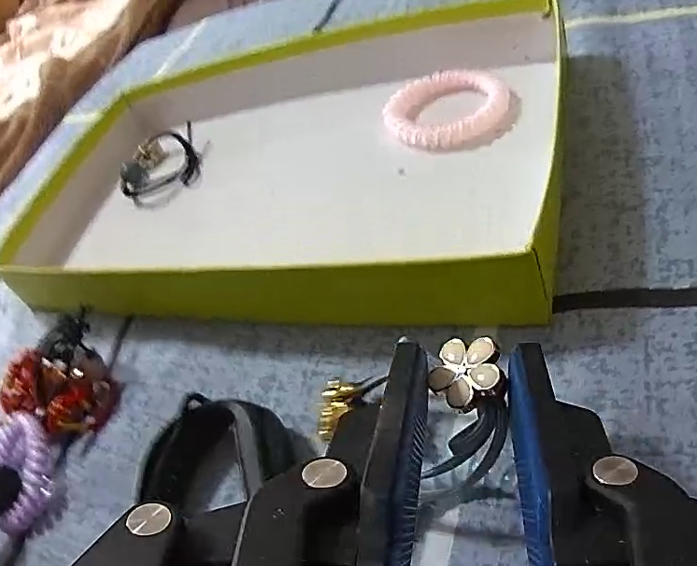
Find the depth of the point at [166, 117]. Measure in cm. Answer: It's 34.3 cm away.
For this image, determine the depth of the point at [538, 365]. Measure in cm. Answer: That's 10.5 cm.
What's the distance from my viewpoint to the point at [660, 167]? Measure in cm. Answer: 17.3 cm or so.
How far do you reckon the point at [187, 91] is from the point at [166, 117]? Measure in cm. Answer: I'd say 2.7 cm.
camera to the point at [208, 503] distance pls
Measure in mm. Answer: About 168 mm.
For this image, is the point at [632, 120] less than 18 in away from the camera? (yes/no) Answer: yes
